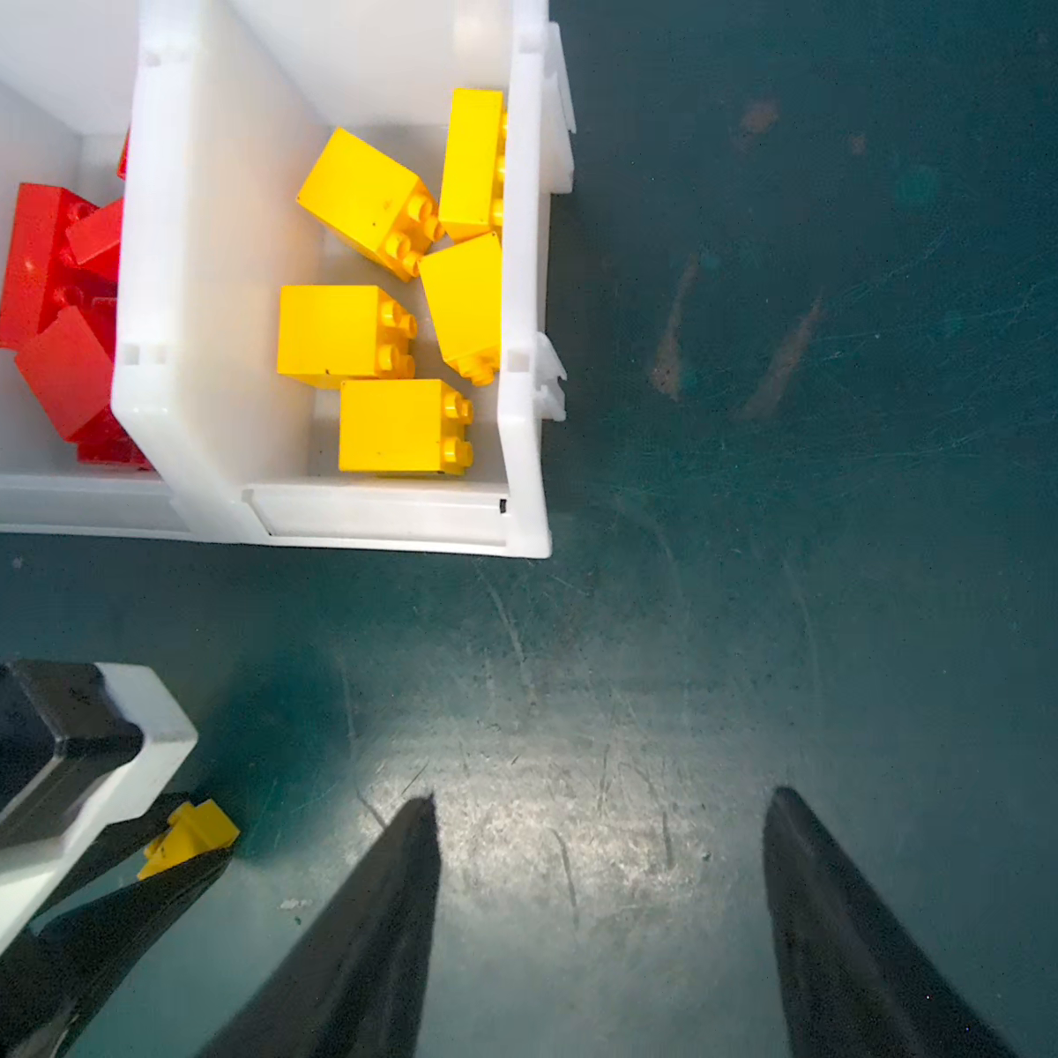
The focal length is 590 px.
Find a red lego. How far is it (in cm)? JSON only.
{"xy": [47, 284], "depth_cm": 23.9}
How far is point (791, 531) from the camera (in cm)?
23.7
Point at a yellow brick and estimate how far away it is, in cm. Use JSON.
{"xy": [399, 420], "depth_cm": 22.0}
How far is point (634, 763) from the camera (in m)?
0.238
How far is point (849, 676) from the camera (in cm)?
23.2
